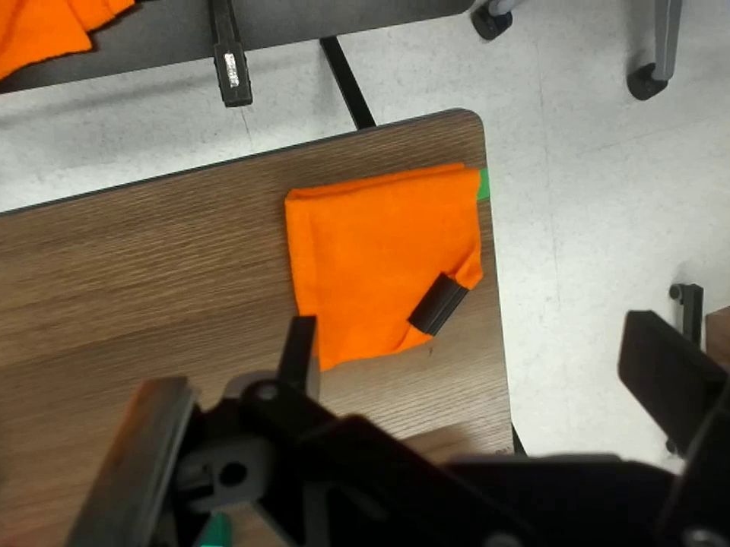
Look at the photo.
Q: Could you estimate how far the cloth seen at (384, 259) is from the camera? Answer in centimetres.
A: 44.4 centimetres, roughly.
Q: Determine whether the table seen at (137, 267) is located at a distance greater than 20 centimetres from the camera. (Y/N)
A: Y.
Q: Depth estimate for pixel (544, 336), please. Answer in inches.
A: It's roughly 55.5 inches from the lens.
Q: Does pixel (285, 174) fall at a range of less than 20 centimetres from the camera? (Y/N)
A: N.
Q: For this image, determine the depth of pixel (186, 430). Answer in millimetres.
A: 103 millimetres, roughly.
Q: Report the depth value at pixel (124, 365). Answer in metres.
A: It's 0.438 metres away.
